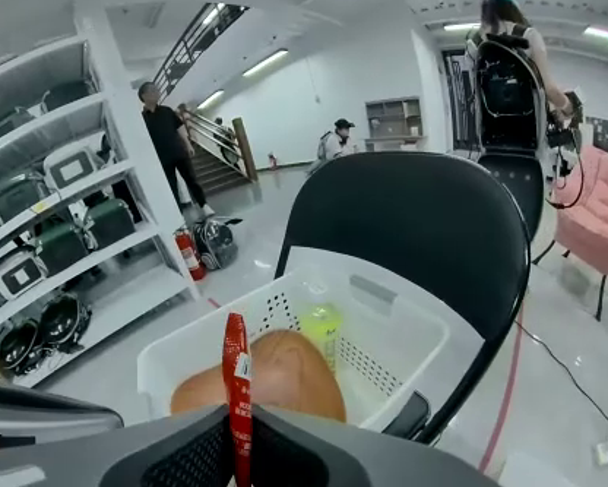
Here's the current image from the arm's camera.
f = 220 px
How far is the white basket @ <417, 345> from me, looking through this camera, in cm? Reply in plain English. The camera depth at the white basket @ <417, 345> is 27.3 cm.
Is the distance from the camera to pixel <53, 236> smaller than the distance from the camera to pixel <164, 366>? No
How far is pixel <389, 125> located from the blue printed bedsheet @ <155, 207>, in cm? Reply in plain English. No blue printed bedsheet in view, so I can't say.
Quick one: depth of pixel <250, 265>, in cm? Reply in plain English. Pixel <250, 265> appears at a camera distance of 176.2 cm.
